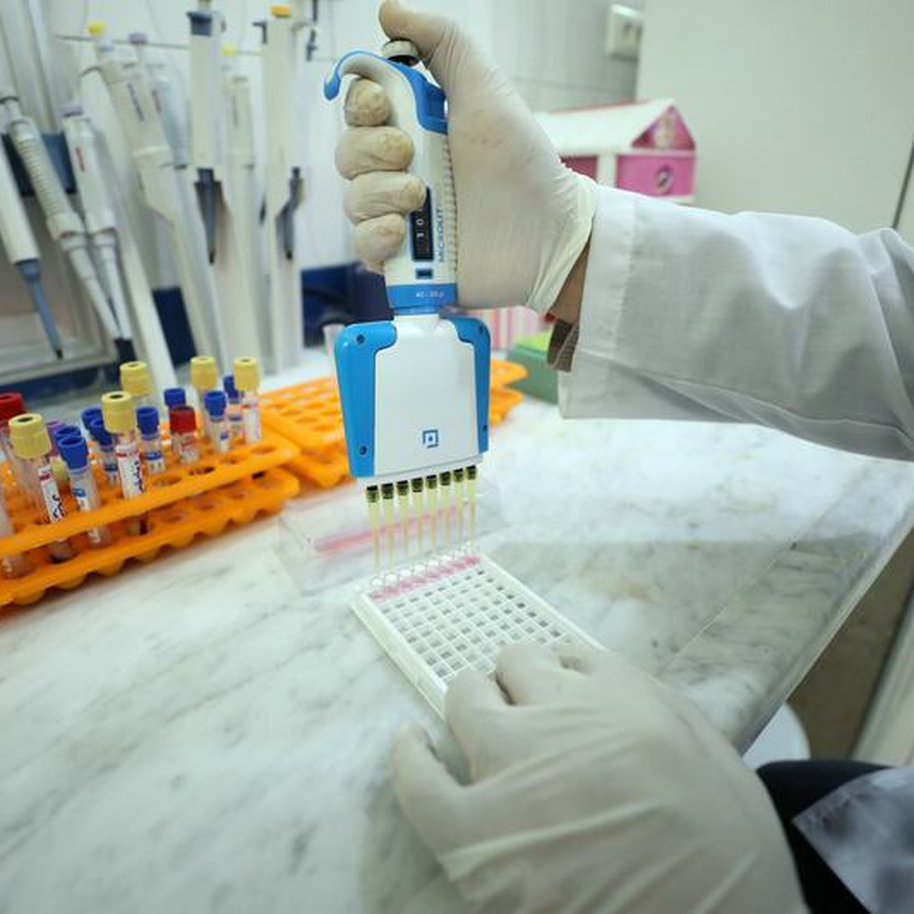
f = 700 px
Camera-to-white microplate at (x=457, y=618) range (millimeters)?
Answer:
373
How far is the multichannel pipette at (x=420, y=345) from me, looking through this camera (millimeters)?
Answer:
341
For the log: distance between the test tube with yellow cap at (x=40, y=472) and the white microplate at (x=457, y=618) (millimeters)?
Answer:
244
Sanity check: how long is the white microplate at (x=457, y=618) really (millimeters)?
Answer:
124
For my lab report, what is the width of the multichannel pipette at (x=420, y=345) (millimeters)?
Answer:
74
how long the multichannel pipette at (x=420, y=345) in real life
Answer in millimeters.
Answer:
246
